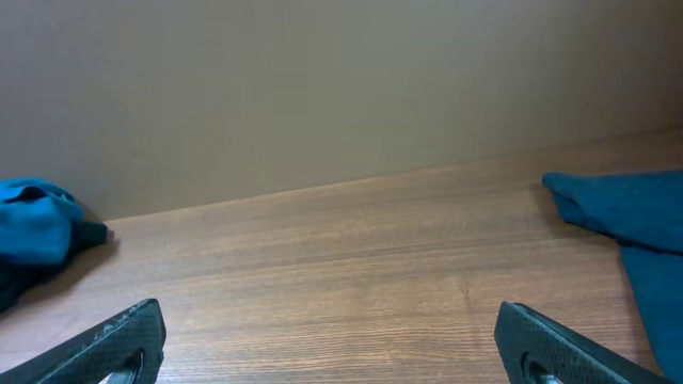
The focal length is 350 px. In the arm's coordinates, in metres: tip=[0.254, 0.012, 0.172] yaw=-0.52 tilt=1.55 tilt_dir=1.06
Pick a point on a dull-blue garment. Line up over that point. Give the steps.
Dull-blue garment: pixel (624, 206)
Going straight down, the gripper lands: below the image
Gap right in the image ≈ 0.258 m
Gap up in the image ≈ 0.232 m
Image right, in the arm's axes = (cos(yaw), sin(yaw)) = (cos(-0.52), sin(-0.52)) = (0.868, -0.497)
Image up, in the arm's axes = (-sin(yaw), cos(yaw)) = (0.497, 0.868)
Move = gap right × image right + gap up × image up = 0.258 × (0.868, -0.497) + 0.232 × (0.497, 0.868) = (0.339, 0.073) m
Target = tip + move = (0.254, 0.012) + (0.339, 0.073) = (0.593, 0.085) m
Distance to move = √(0.339² + 0.073²) = 0.347 m
Lined up before moving (within 0.02 m)? 0.347 ≥ 0.02, so no
